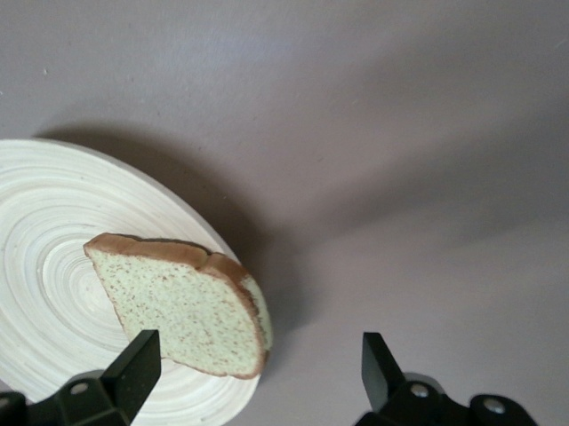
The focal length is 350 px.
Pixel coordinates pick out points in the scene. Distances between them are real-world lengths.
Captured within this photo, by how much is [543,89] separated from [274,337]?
26.1 centimetres

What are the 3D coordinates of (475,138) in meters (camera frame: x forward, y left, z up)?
(0.207, -0.114, 0.047)

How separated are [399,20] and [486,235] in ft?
0.486

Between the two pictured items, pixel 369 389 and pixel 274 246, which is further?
pixel 274 246

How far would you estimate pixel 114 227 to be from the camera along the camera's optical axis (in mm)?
262

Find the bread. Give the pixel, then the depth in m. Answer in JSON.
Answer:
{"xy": [188, 311], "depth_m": 0.247}

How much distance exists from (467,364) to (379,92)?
22.8cm

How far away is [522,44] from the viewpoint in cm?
18.4

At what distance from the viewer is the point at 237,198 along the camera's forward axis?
0.828 feet

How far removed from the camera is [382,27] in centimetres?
19.2

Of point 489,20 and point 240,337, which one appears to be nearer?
point 489,20

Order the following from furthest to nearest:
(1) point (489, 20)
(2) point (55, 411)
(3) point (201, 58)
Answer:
(3) point (201, 58), (1) point (489, 20), (2) point (55, 411)

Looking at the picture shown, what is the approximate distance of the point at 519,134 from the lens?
0.202 m

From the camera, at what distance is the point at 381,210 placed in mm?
237

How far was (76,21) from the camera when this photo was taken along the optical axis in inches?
8.63

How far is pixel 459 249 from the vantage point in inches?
9.40

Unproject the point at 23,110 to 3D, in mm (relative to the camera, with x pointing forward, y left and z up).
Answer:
(252, 195, 77)

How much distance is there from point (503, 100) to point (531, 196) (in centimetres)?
6.5
